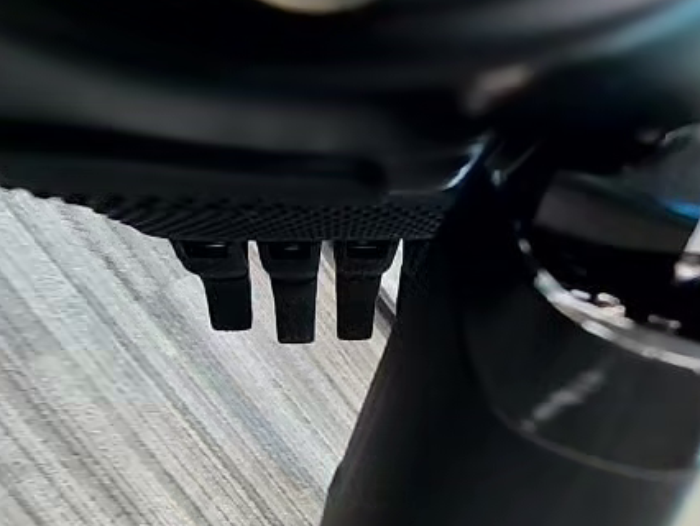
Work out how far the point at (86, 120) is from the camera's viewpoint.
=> About 2.5 in.
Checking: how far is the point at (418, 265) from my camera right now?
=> Its depth is about 3.1 in.
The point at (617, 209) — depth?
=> Its depth is about 2.5 in.
